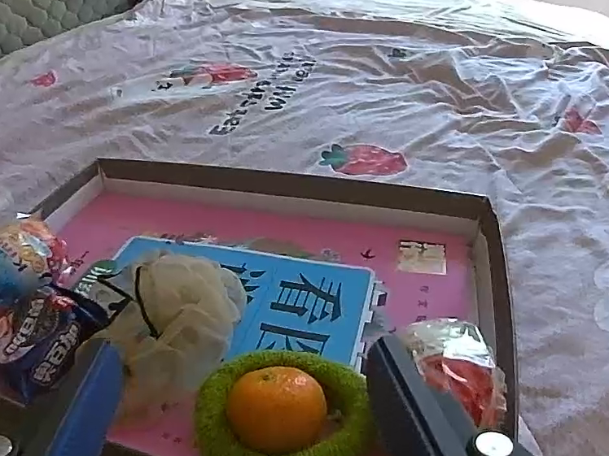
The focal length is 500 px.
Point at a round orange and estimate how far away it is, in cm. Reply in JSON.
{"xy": [277, 407], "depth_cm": 18.5}
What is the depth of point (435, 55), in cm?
61.9
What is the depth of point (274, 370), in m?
0.200
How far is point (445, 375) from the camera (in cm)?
16.3
